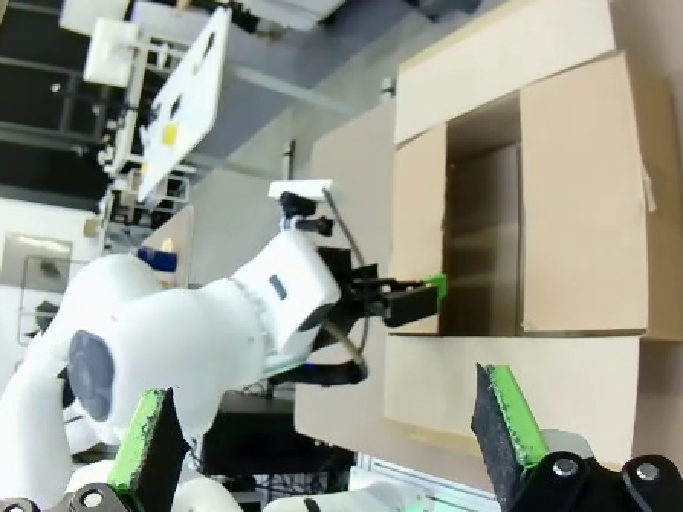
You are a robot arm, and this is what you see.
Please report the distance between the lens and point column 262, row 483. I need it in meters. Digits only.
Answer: 1.992
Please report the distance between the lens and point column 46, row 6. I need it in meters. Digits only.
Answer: 4.583
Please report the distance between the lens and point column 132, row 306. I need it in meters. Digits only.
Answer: 0.358
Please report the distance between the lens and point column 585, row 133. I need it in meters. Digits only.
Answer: 0.466
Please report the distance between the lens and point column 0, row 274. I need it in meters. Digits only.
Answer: 4.685
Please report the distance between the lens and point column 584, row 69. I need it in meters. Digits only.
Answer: 0.474
